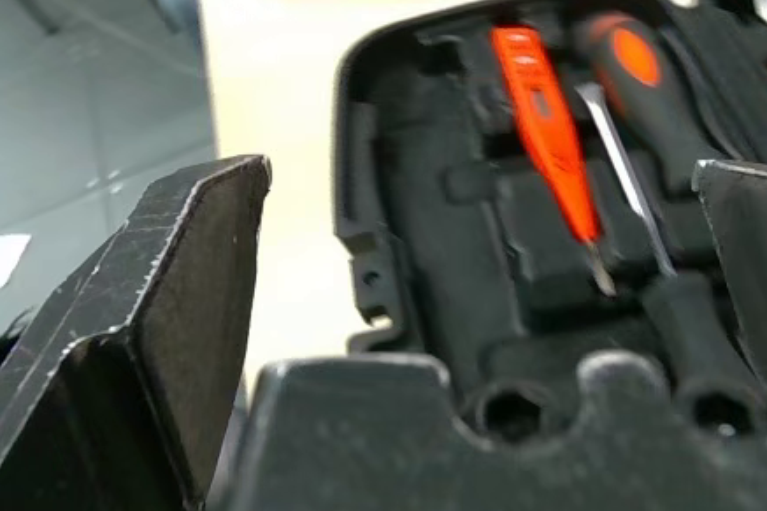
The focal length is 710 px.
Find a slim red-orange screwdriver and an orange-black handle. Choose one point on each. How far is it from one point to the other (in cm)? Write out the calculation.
Slim red-orange screwdriver: pixel (543, 116), depth: about 25.1 cm
Orange-black handle: pixel (630, 64), depth: about 26.1 cm
Gap in the image plane: about 3.9 cm
Depth gap = 26.1 - 25.1 = 1.0 cm
Straight-line distance = sqrt(gap in the image plane^2 + depth gap^2) = sqrt(3.9^2 + 1.0^2) = 4.0 cm
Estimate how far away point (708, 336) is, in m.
0.194
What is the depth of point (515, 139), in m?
0.260
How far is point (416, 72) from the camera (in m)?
0.292
